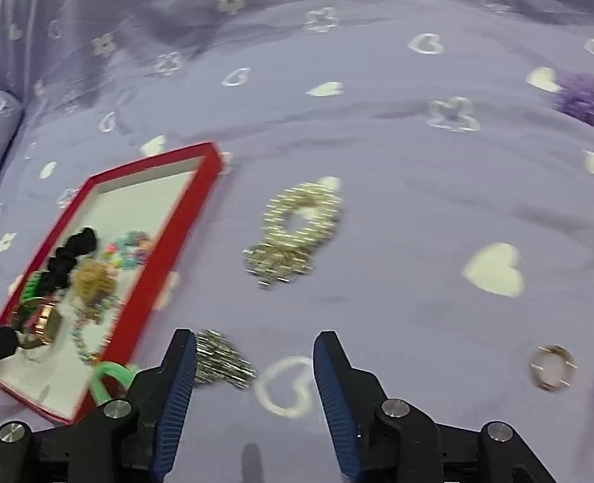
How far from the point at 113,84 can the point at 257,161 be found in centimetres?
37.4

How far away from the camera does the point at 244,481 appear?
0.15 metres

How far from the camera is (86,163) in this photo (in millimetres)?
486

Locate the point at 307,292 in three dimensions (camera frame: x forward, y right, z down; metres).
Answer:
(0.235, 0.007, 0.033)

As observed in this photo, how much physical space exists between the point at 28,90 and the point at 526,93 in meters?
0.91

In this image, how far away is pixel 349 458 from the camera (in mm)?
72

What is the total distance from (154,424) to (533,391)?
174 millimetres

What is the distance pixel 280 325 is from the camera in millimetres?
223

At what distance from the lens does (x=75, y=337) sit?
267 mm

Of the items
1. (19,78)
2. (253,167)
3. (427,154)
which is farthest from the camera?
(19,78)

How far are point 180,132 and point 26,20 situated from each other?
0.48m

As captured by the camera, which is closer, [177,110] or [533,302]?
[533,302]

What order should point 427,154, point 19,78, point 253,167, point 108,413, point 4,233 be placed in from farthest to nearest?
point 19,78 > point 4,233 > point 253,167 > point 427,154 > point 108,413

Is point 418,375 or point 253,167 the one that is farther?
point 253,167

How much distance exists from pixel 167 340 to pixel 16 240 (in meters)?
0.38

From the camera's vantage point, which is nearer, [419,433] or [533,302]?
[419,433]

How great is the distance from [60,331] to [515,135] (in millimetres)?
441

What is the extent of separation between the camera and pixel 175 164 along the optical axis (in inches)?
14.98

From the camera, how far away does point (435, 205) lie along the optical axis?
0.803 feet

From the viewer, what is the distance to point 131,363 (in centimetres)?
22.9

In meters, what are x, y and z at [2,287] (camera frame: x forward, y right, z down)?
(0.366, -0.388, 0.061)

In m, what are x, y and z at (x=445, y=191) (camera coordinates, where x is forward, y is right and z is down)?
(0.250, 0.109, -0.036)

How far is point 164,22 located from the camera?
470 millimetres
